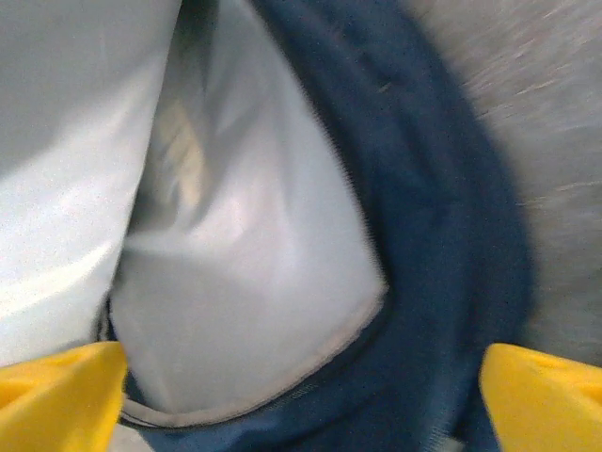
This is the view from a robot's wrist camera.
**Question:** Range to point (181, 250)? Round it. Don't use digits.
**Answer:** Twenty-eight centimetres

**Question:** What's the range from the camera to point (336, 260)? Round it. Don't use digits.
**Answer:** Twenty-two centimetres

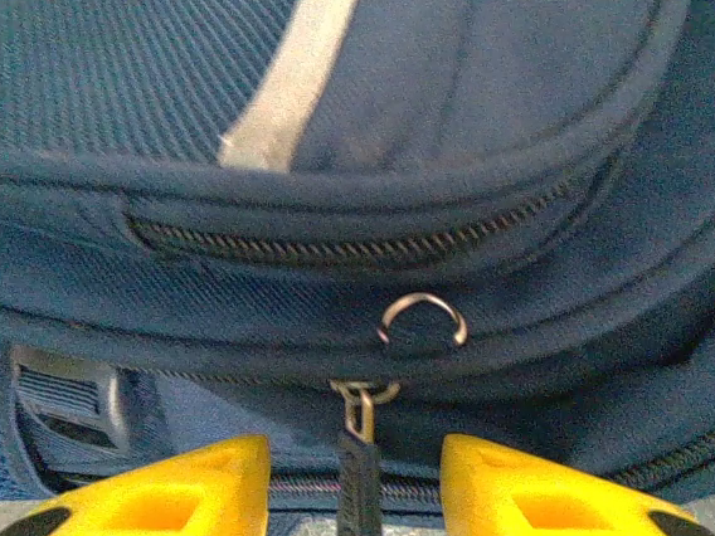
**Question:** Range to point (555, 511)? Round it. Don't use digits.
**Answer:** Seven centimetres

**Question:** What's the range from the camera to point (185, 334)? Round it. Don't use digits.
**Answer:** Nine centimetres

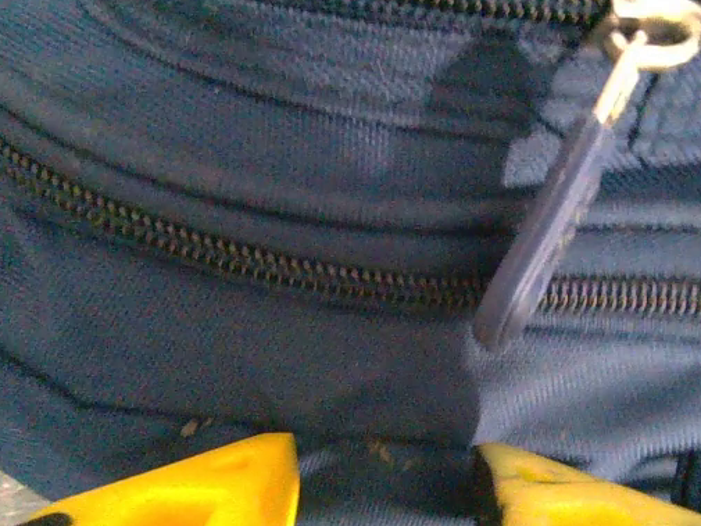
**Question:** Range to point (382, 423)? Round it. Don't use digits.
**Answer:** Ten centimetres

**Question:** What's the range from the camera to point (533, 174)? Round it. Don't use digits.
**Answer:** Nine centimetres

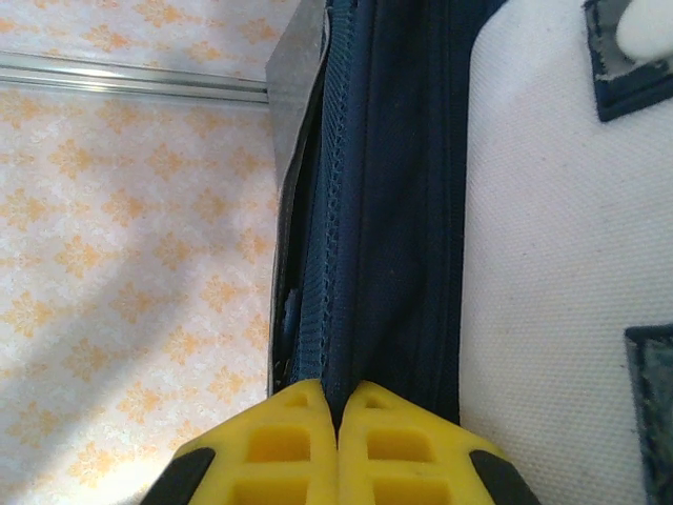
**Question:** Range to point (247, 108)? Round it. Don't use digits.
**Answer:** Seventy-one centimetres

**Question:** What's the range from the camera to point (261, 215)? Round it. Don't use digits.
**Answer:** Seventy centimetres

